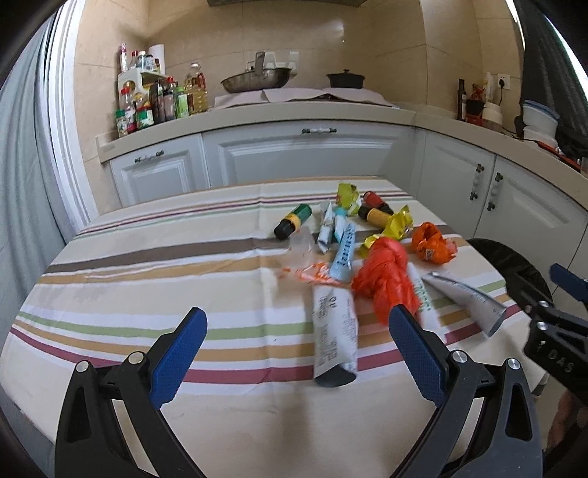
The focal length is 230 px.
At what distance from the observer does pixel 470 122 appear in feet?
2.35

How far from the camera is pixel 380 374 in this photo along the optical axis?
13.7 centimetres

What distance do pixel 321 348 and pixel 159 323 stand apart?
150mm

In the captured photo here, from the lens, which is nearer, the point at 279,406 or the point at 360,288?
the point at 279,406

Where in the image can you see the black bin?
[511, 265]

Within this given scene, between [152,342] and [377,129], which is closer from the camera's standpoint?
[152,342]

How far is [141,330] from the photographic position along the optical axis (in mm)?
166

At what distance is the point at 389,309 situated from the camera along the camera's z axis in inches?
5.81

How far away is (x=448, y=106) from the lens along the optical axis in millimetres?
717

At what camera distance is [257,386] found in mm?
134

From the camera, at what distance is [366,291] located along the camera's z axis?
189mm

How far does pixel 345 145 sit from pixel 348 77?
0.41m

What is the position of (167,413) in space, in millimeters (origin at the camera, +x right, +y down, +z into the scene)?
(-93, 119, 107)

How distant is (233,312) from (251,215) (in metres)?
0.19

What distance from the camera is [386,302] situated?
152mm

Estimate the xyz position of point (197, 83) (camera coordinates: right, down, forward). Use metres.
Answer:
(-0.447, -0.735, 0.739)

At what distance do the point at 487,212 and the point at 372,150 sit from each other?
1.549ft

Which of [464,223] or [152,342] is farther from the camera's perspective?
[464,223]
